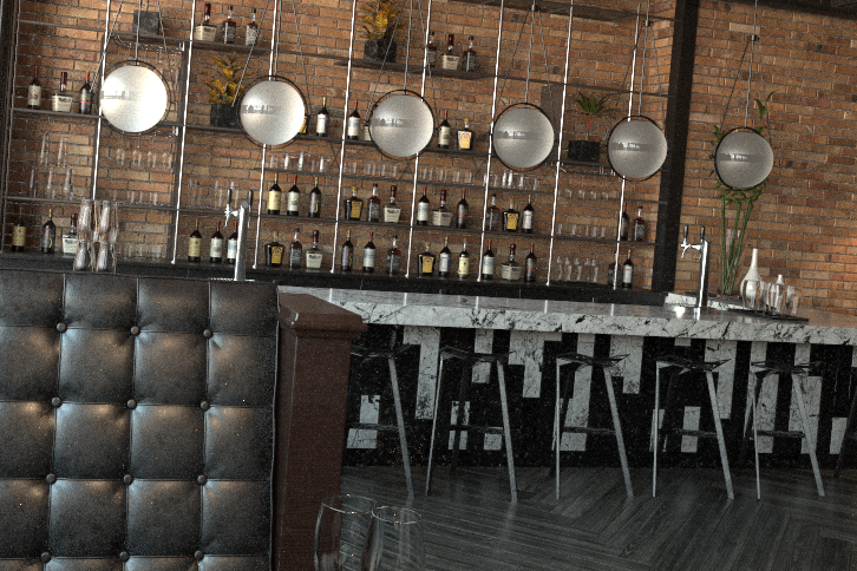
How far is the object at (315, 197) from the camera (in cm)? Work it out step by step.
Edge pixels: (317, 177), (315, 218)
Actual span ≈ 29.5 cm
Span in pixels = √((317 - 315)² + (218 - 177)²) = 41 px
Focal length ≈ 1050 px
Depth = focal length · actual span / span in pixels = 1050 · 29.5 / 41 = 755.5 cm
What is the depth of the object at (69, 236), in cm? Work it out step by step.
Edge pixels: (71, 216), (72, 255)
Actual span ≈ 26.3 cm
Span in pixels = √((72 - 71)² + (255 - 216)²) = 39 px
Depth = focal length · actual span / span in pixels = 1050 · 26.3 / 39 = 708.1 cm
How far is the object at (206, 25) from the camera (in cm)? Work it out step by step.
Edge pixels: (207, 2), (205, 42)
Actual span ≈ 27.8 cm
Span in pixels = √((207 - 205)² + (42 - 2)²) = 40 px
Depth = focal length · actual span / span in pixels = 1050 · 27.8 / 40 = 729.8 cm
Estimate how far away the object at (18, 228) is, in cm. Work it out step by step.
Edge pixels: (20, 206), (15, 251)
Actual span ≈ 30.5 cm
Span in pixels = √((20 - 15)² + (251 - 206)²) = 45 px
Depth = focal length · actual span / span in pixels = 1050 · 30.5 / 45 = 711.7 cm
